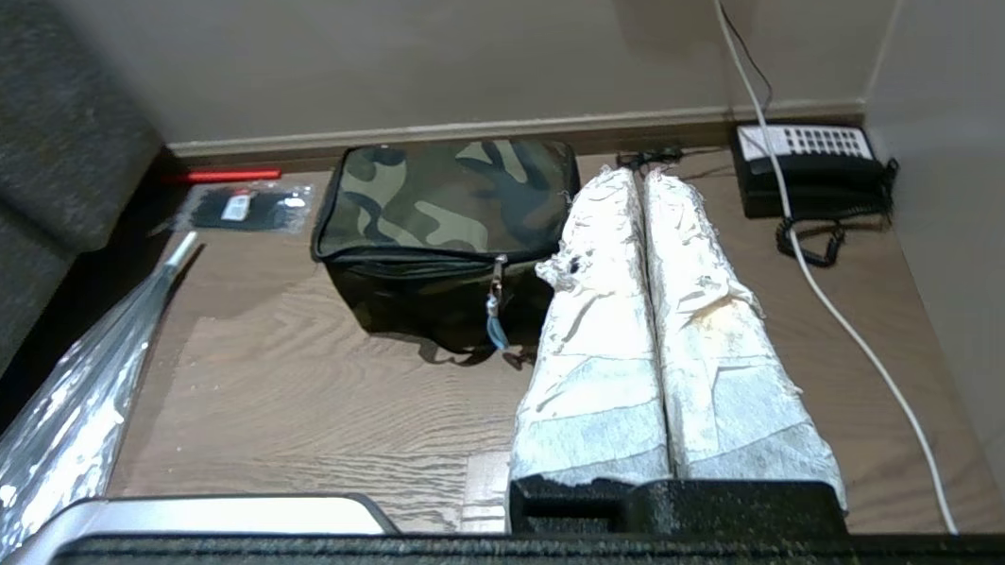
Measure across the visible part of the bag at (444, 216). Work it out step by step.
Actual span ≈ 26.1 cm
Opposite edges: (416, 335), (462, 141)
Span in pixels = √((462 - 416)² + (335 - 141)²) = 199 px
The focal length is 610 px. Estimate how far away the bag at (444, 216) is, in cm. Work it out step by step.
Distance from the camera = focal length × actual span / span in pixels = 610 × 26.1 / 199 = 80.0 cm
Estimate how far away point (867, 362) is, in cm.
75.9
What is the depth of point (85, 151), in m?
0.823
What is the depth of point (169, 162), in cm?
103.5
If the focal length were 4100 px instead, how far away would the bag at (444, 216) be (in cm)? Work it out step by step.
Distance from the camera = focal length × actual span / span in pixels = 4100 × 26.1 / 199 = 537.7 cm
